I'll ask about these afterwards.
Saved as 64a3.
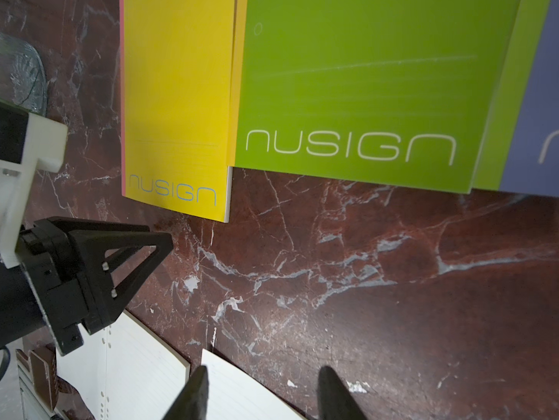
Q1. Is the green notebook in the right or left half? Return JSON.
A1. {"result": "right"}

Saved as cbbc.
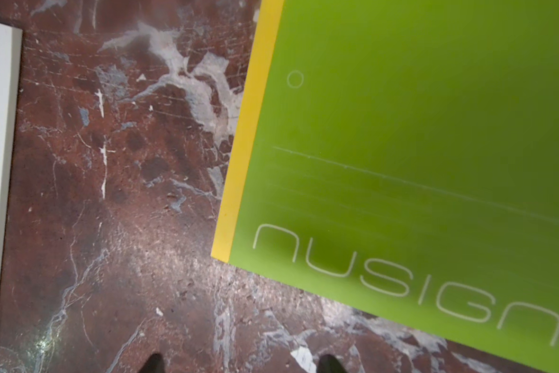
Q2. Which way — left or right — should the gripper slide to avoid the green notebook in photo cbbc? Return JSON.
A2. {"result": "left"}

